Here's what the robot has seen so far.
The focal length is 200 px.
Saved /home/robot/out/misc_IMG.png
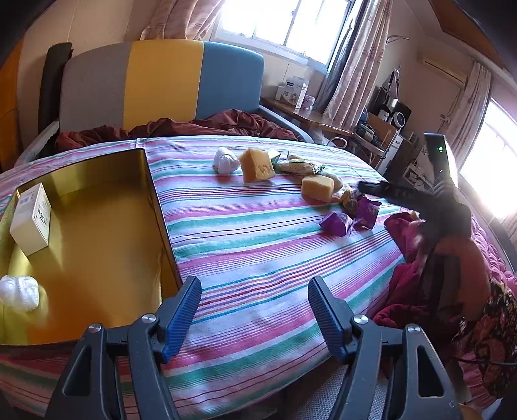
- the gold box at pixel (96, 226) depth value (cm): 20.5
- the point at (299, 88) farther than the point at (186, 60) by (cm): 43.6
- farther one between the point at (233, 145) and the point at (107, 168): point at (233, 145)
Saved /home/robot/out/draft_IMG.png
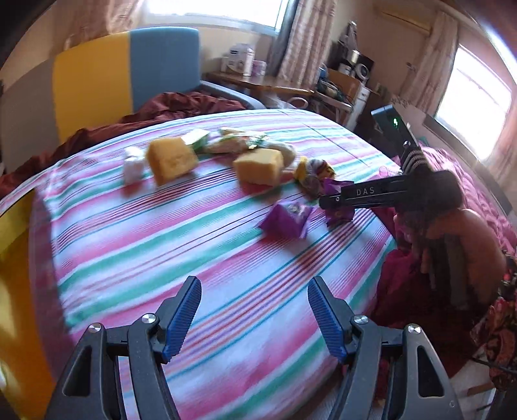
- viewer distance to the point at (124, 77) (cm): 54.1
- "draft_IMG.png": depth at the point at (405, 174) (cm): 12.6
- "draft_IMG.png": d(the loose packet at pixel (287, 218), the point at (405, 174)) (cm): 12.7
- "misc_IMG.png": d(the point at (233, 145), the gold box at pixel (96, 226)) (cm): 38.2
